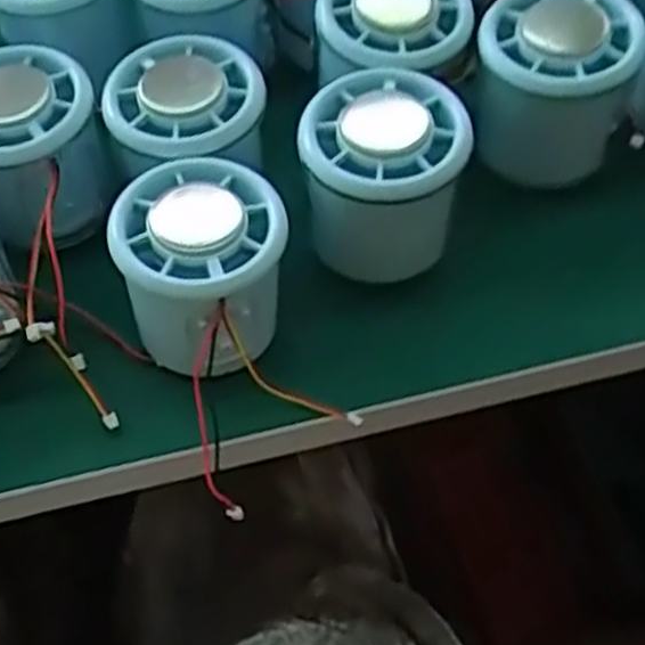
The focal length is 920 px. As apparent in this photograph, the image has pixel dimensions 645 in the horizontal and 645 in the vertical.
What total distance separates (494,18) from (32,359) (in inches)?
8.29

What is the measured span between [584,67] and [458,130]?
0.05 meters

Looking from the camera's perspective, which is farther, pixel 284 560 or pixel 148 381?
pixel 284 560

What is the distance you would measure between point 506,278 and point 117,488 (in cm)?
18.1

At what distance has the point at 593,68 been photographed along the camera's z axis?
32.6cm

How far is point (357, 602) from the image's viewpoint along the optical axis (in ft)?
1.43

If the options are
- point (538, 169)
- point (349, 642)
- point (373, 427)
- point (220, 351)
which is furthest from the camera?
point (349, 642)

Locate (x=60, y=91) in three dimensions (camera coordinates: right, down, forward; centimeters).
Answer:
(-9.3, -8.2, 32.1)

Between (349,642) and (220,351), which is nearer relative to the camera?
(220,351)

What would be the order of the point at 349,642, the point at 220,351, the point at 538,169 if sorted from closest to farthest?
the point at 220,351
the point at 538,169
the point at 349,642

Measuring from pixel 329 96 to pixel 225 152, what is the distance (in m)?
0.04

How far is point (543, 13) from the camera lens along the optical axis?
0.34 metres

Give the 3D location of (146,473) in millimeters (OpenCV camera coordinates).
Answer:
(-61, 52, 312)

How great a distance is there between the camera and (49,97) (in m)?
0.31

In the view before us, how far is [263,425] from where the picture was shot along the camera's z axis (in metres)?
0.31

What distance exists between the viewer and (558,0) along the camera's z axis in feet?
1.12

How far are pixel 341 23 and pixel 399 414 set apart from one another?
0.14 metres

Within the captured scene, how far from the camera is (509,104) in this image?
353 millimetres

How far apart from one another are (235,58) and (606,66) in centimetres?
13.0

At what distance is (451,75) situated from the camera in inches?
13.49

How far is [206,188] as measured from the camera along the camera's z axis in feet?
0.97

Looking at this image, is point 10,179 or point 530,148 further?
point 530,148

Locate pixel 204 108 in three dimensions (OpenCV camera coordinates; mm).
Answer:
(-41, -74, 314)
